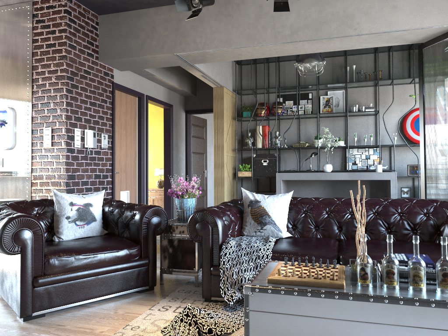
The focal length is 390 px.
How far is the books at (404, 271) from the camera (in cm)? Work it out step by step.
Edge pixels: (378, 269), (436, 275)
Real span ≈ 34.3 cm
Apparent span = sqrt((436 - 378)^2 + (275 - 269)^2) = 58 px
Depth = focal length * real span / apparent span = 390 * 34.3 / 58 = 230.6 cm
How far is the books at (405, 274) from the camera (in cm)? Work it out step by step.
Edge pixels: (379, 273), (436, 274)
Real span ≈ 34.1 cm
Apparent span = sqrt((436 - 379)^2 + (274 - 273)^2) = 57 px
Depth = focal length * real span / apparent span = 390 * 34.1 / 57 = 233.3 cm
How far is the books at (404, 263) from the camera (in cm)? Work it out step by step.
Edge pixels: (394, 254), (435, 272)
Real span ≈ 26.8 cm
Apparent span = sqrt((435 - 394)^2 + (272 - 254)^2) = 45 px
Depth = focal length * real span / apparent span = 390 * 26.8 / 45 = 232.3 cm
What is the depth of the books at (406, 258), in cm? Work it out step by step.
Edge pixels: (383, 256), (432, 261)
Real span ≈ 29.5 cm
Apparent span = sqrt((432 - 383)^2 + (261 - 256)^2) = 49 px
Depth = focal length * real span / apparent span = 390 * 29.5 / 49 = 234.8 cm
